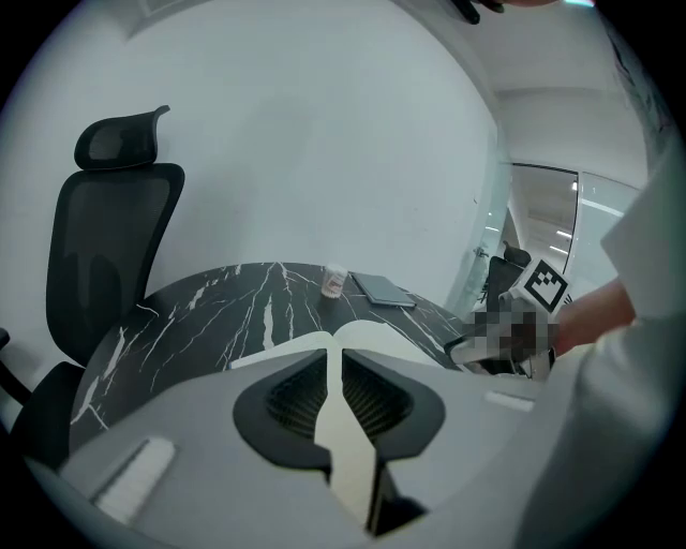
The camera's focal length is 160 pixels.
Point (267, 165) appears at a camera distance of 46 cm.
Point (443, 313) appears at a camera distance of 47 cm.
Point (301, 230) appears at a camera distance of 59 cm.
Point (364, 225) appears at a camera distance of 70 cm.
